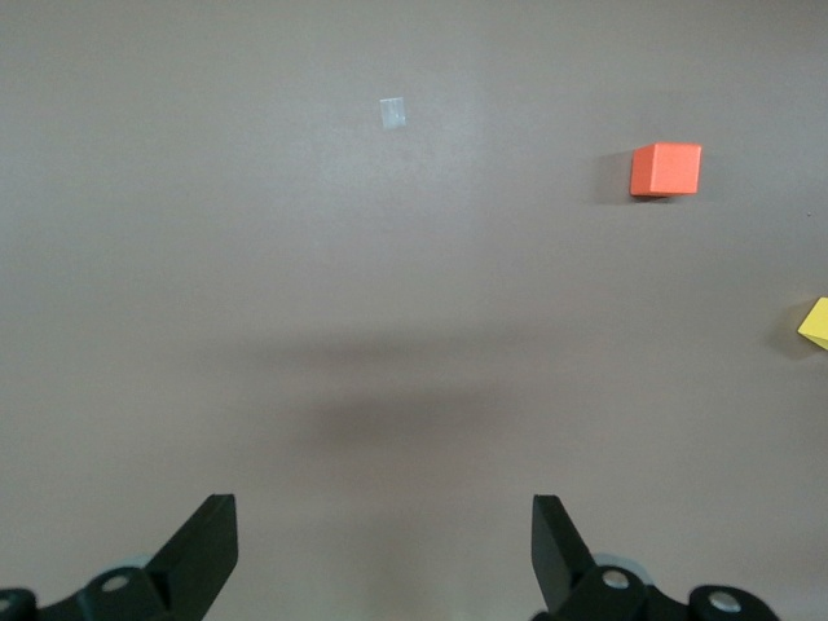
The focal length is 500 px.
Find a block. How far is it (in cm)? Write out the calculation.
Pixel: (665, 167)
Opposite edges: (666, 142), (666, 196)
Size in the image = 196 - 142 = 54 px
Actual size ≈ 5.2 cm
Depth = focal length · actual size / size in the image = 500 · 5.2 / 54 = 48.1 cm
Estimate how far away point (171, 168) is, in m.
0.530
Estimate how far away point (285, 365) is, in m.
0.572
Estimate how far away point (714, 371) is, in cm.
59.7
